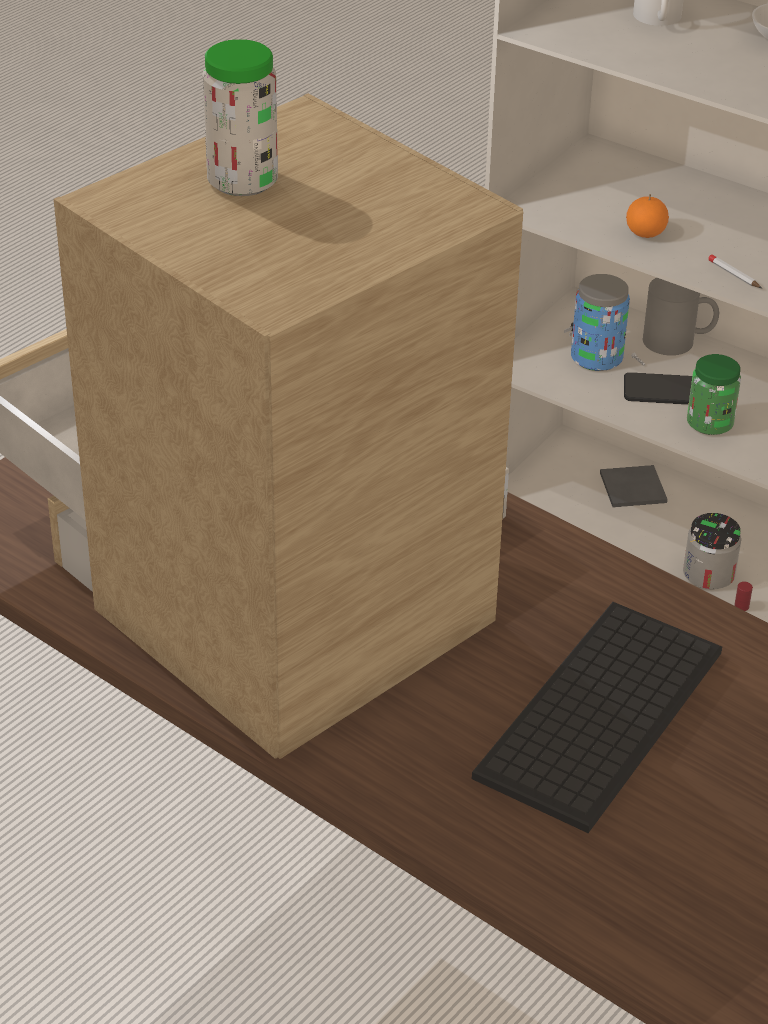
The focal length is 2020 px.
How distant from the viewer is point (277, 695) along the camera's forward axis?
1963mm

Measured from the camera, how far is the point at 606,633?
2.143 m

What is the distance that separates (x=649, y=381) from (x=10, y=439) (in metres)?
1.436

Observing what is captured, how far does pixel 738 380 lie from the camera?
319.7 cm

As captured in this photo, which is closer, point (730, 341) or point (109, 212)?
point (109, 212)

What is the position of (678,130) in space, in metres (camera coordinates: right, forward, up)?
(0.477, 3.277, 0.618)

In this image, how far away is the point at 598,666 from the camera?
210.7cm

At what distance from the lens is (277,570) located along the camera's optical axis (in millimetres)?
1862

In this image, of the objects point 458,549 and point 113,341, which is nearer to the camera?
point 113,341

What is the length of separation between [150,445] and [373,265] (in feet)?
0.984

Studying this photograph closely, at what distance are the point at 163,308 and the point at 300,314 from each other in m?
0.148

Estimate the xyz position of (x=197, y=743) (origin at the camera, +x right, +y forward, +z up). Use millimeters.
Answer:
(-288, 3125, -357)

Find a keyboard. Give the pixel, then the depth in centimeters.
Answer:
[597, 716], 204.7 centimeters

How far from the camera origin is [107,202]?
1.861 meters

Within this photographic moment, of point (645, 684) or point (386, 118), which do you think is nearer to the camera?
point (645, 684)

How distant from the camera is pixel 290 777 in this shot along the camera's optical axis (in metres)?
1.998

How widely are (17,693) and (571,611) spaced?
1.290 m

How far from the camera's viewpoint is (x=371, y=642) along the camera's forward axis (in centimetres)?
203.1
